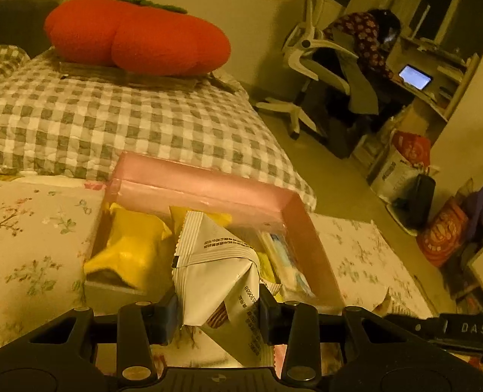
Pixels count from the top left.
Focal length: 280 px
**Between the white packet at pixel 214,275 and the checked quilt at pixel 98,122, which is nearer the lens?**
The white packet

**I'm wondering how far pixel 152,36 is from pixel 214,180.**
239 millimetres

**Depth reading at the pink box at pixel 310,249?**
343 millimetres

